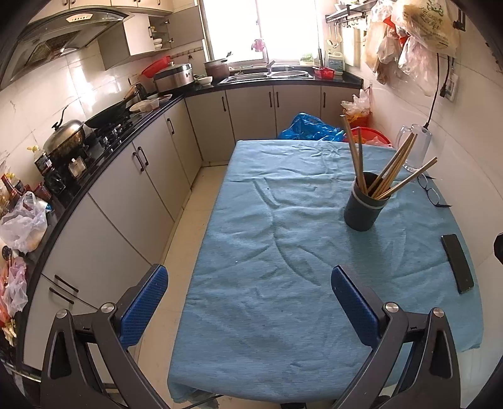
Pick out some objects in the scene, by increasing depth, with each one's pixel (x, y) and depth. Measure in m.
wooden chopstick: [348, 132]; 0.275 m
wooden chopstick: [395, 169]; 0.290 m
dark gray cup: [361, 211]; 0.326 m
black wok: [110, 114]; 0.838 m
blue plastic bag: [304, 126]; 0.922 m
red plastic basket: [325, 73]; 1.149 m
rice cooker: [173, 77]; 1.166 m
red plastic basket: [163, 63]; 1.254 m

